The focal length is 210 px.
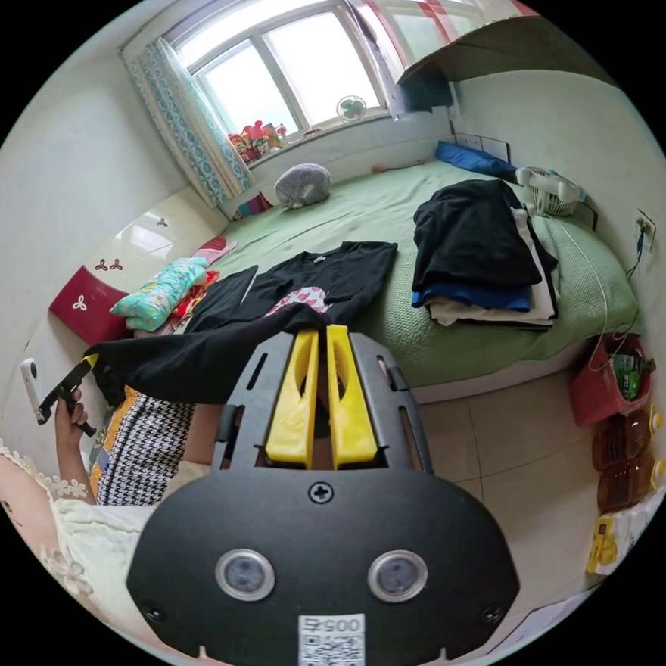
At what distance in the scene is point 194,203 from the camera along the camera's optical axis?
142.8cm

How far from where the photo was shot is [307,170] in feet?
3.69

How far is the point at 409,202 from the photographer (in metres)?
0.78

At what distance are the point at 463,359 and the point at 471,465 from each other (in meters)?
0.48

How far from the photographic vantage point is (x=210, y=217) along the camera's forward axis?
61.80 inches

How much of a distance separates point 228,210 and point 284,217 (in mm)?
897

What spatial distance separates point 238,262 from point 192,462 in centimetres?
99.1

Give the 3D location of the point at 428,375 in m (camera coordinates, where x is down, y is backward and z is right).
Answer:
(0.089, -0.412, 0.201)

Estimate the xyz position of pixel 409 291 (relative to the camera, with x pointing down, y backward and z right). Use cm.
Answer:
(-9.4, -46.2, 17.7)

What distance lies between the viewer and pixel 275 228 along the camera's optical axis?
3.911 ft

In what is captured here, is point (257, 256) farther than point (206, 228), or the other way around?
point (206, 228)

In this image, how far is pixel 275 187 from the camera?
125.0 centimetres

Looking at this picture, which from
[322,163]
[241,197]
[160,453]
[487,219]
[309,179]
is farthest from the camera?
[241,197]

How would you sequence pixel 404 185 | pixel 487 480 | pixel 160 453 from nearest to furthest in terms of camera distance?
pixel 487 480 < pixel 160 453 < pixel 404 185

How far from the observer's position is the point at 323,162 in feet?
4.55

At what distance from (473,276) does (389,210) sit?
63.3 cm

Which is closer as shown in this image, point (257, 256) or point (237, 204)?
point (257, 256)

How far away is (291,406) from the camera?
0.07 m

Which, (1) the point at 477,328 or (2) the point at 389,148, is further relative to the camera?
(2) the point at 389,148

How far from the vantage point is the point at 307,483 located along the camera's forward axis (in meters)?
0.05

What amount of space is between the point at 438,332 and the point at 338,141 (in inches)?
67.93

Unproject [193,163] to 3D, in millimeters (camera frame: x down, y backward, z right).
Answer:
(-1474, -1225, -1207)

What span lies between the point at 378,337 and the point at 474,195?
0.39 m
